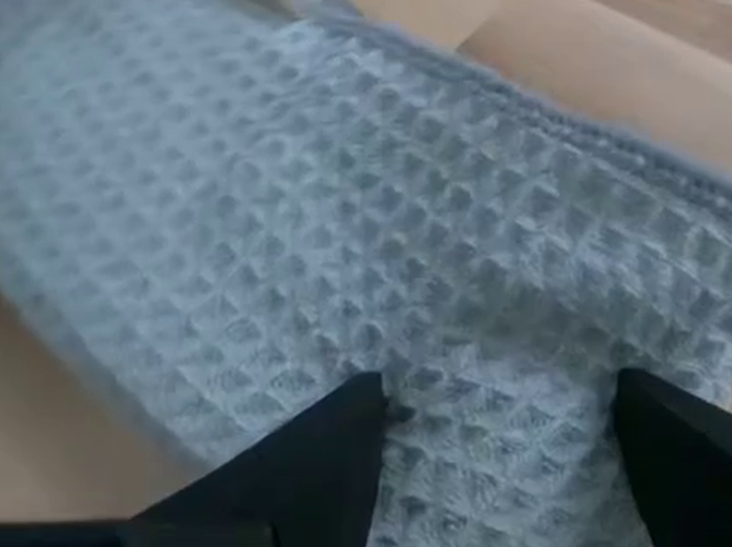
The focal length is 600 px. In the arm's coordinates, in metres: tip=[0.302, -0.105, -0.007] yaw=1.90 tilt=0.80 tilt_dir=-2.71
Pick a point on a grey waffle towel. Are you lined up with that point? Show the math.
Grey waffle towel: at (270, 207)
Where the gripper would land if it went straight down: (507, 395)
Error right in the picture ≈ -0.051 m
Error up in the picture ≈ 0.044 m
Picture right, in the arm's axes = (cos(yaw), sin(yaw)) = (cos(1.90), sin(1.90)) = (-0.323, 0.946)
Picture up, in the arm's axes = (-sin(yaw), cos(yaw)) = (-0.946, -0.323)
Move = error right × picture right + error up × picture up = -0.051 × (-0.323, 0.946) + 0.044 × (-0.946, -0.323) = (-0.025, -0.062) m
Goal = tip + move = (0.302, -0.105) + (-0.025, -0.062) = (0.277, -0.167) m
Length of the move = √((-0.025)² + (-0.062)²) = 0.067 m
Lined up (within 0.02 m)? 0.067 ≥ 0.02, so no
